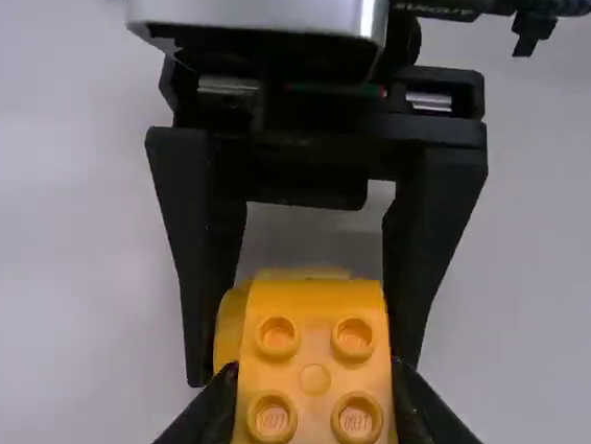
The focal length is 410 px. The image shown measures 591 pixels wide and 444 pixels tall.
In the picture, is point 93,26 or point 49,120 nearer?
point 49,120

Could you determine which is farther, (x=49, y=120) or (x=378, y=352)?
(x=49, y=120)

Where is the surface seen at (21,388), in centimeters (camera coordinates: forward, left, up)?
(14.8, 9.8, -6.0)

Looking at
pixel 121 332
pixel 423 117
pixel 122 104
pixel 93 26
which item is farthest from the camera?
pixel 93 26

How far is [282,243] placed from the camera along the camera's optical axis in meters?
0.188

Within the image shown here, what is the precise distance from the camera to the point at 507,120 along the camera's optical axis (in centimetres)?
24.9

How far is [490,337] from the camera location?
0.515 ft

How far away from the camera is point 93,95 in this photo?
26.8cm

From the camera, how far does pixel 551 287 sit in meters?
0.171

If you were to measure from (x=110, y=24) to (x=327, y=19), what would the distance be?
0.334 meters

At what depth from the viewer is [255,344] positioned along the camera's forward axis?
0.086 m

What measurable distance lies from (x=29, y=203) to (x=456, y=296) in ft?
0.684

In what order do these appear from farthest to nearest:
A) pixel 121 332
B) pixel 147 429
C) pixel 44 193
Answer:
pixel 44 193, pixel 121 332, pixel 147 429

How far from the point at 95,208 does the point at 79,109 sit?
0.090 meters

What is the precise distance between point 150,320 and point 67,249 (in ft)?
0.191

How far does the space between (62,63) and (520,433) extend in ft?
1.128

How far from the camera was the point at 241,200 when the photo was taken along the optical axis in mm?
152

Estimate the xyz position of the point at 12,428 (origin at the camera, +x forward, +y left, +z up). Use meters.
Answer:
(0.139, 0.096, -0.070)

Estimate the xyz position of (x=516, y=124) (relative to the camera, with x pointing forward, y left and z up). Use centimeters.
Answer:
(24.6, -13.7, 6.0)

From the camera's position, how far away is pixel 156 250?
0.187 metres

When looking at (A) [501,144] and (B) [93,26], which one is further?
(B) [93,26]

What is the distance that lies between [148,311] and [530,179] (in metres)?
0.203

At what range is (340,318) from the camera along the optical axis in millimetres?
89
